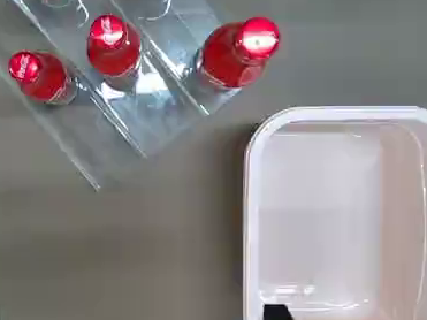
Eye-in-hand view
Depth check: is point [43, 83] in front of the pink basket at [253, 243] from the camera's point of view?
yes
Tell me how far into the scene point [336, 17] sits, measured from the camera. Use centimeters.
about 63.6 centimeters
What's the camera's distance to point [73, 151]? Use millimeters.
about 600 millimeters
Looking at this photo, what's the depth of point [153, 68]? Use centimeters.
about 59.3 centimeters
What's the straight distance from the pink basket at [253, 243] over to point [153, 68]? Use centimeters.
about 26.4 centimeters
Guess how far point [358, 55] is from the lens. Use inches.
about 25.4 inches
